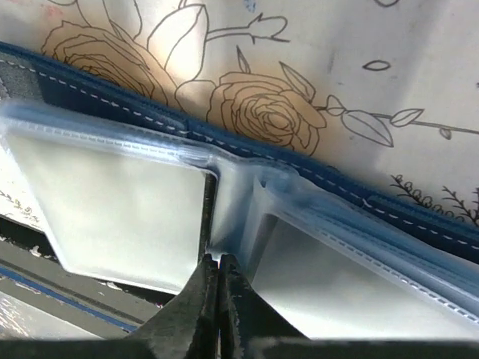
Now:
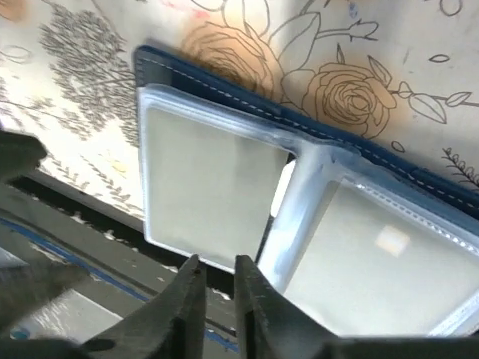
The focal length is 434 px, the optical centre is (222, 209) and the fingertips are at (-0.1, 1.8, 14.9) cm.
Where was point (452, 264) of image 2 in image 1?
[429, 316]
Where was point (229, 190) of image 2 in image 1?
[142, 217]
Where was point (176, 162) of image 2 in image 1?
[68, 196]
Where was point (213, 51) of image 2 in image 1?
[82, 58]
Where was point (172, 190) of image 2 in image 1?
[74, 221]
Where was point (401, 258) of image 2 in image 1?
[366, 307]
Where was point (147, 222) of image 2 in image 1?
[58, 252]
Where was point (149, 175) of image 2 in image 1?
[41, 206]
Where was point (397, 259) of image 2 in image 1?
[361, 308]
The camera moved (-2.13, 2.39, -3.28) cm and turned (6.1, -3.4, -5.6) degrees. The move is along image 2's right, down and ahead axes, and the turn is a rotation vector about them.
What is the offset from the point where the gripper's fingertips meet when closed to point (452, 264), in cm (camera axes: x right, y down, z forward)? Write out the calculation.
In image 1: (429, 316)
Lens distortion: small
Without the rotation = (429, 316) rotated by (-6.1, 3.4, 5.6) degrees = (455, 393)
Disparity in y = 393 − 264 = 129 px
Pixels from centre = 393 − 209 = 184 px
Depth = (focal length × move down − pixels from centre × move ahead) ÷ disparity = (434 × 2.39 − 184 × (-3.28)) ÷ 129 = (1037.26 − (-603.52)) ÷ 129 = 1640.78 ÷ 129 = 12.7 cm
Right of the camera = (x − centre x) × depth ÷ focal length = (452 − 222) × 12.7 ÷ 434 = 6.7 cm
Down from the camera = (y − centre y) × depth ÷ focal length = (264 − 209) × 12.7 ÷ 434 = 1.6 cm
Offset = (right, down, depth) − fingertips = (6.7, 1.6, 12.7) − (-0.1, 1.8, 14.9) = (6.8, -0.2, -2.2) cm
Is that point where the fingertips would close? no
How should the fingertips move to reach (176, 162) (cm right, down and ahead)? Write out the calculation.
In image 1: (68, 196)
Lens distortion: small
Without the rotation = (68, 196) rotated by (-6.1, 3.4, 5.6) degrees = (96, 229)
Disparity in x = 96 − 176 = -80 px
Pixels from centre = 96 − 222 = -126 px
Depth = (focal length × move right − pixels from centre × move ahead) ÷ disparity = (434 × (-2.13) − (-126) × (-3.28)) ÷ (-80) = (-924.42 − 413.28) ÷ (-80) = -1337.7 ÷ (-80) = 16.7 cm
Right of the camera = (x − centre x) × depth ÷ focal length = (176 − 222) × 16.7 ÷ 434 = -1.8 cm
Down from the camera = (y − centre y) × depth ÷ focal length = (162 − 209) × 16.7 ÷ 434 = -1.8 cm
Offset = (right, down, depth) − fingertips = (-1.8, -1.8, 16.7) − (-0.1, 1.8, 14.9) = (-1.7, -3.6, 1.8) cm
Is that point where the fingertips would close? no
